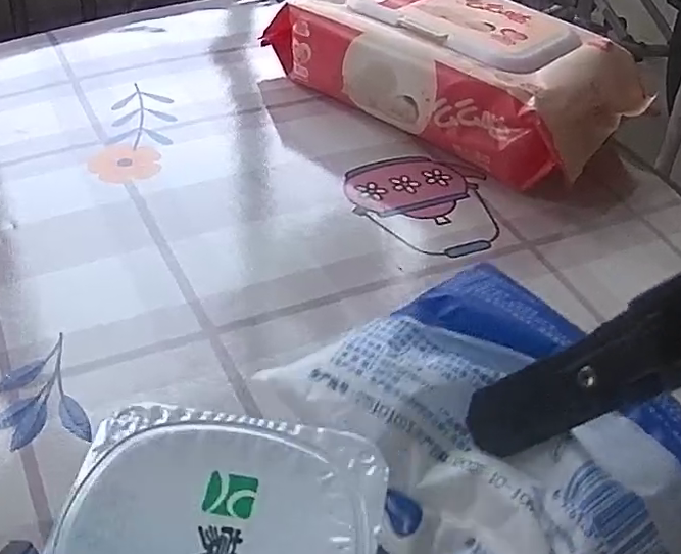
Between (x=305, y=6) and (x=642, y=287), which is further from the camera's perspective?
(x=305, y=6)

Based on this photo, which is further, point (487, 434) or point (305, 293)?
point (305, 293)

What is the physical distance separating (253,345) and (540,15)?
0.261 m

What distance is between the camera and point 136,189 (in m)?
0.329

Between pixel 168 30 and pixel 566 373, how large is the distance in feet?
1.262

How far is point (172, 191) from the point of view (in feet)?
1.079

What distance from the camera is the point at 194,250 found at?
29.8 cm

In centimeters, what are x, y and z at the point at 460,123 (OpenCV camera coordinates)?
(5.8, -7.3, 35.5)

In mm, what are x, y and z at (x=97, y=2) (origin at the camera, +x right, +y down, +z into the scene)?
(-463, -565, 1424)

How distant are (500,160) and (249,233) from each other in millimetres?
124

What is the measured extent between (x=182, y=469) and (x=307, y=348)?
5.36 inches

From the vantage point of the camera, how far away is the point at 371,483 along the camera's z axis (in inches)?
5.14

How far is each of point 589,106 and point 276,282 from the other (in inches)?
7.18

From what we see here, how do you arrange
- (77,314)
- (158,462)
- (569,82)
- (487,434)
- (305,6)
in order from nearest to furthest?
(158,462)
(487,434)
(77,314)
(569,82)
(305,6)

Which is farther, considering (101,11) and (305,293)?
(101,11)

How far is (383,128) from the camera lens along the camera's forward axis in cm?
38.9

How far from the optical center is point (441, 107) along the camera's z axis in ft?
1.179

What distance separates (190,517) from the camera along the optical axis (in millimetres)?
122

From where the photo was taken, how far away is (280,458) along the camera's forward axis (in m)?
0.131

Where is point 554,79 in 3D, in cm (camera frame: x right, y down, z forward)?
(10.3, -9.4, 34.5)

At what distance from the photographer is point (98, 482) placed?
12.8 cm

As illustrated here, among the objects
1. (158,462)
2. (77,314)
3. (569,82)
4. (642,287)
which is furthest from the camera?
(569,82)

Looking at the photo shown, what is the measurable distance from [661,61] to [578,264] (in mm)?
1106
